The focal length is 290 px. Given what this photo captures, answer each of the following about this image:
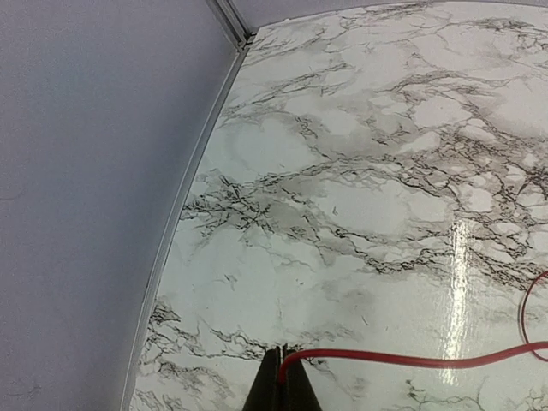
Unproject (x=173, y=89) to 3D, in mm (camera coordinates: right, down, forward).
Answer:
(-151, -173, 368)

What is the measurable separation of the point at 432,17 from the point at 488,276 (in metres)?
0.344

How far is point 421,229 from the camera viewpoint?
202 mm

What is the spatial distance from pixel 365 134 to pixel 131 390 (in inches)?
14.04

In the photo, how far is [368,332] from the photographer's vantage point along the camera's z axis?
0.187 m

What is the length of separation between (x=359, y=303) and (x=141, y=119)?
1.054 feet

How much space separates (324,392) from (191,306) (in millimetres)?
143

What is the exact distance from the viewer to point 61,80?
0.219 metres

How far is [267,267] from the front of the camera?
0.790ft

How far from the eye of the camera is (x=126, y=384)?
256mm

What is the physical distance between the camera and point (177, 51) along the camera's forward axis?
367 millimetres

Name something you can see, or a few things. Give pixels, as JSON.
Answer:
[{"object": "red cable", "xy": [385, 358]}]

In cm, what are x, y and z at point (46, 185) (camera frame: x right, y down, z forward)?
(-22.7, -2.5, 21.9)

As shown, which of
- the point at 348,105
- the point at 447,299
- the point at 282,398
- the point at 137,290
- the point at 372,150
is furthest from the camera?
the point at 137,290

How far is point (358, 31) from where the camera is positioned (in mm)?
335

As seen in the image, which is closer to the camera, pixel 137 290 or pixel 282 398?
pixel 282 398

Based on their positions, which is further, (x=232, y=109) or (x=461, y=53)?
(x=232, y=109)

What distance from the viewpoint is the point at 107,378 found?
264mm
